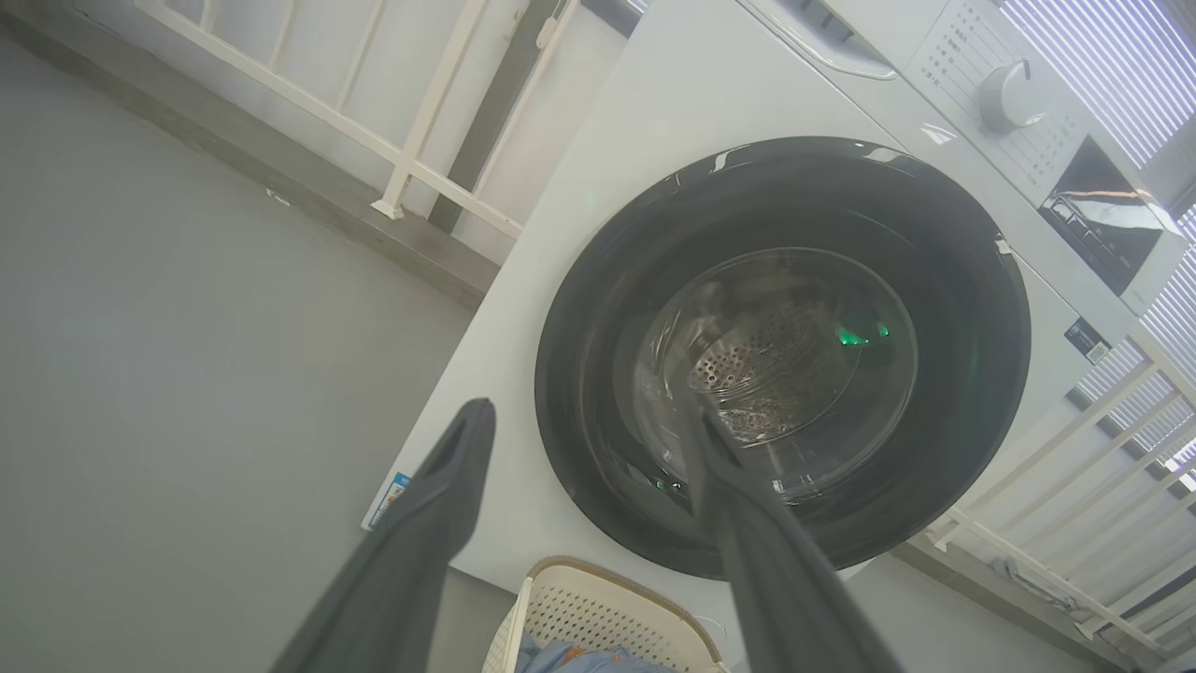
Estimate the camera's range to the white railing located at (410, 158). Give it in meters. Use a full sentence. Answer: From the viewpoint of this photo, the white railing located at (410, 158) is 1.229 m away.
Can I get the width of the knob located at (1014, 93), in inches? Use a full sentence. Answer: The real-world width of the knob located at (1014, 93) is close to 2.3 in.
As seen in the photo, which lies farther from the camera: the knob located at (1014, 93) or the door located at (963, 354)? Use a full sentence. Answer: Comparing the knob located at (1014, 93) with the door located at (963, 354), the object at greater depth is the door.
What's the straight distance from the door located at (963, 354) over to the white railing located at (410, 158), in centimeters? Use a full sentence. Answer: The vector from the door located at (963, 354) to the white railing located at (410, 158) has a length of 128.5 cm.
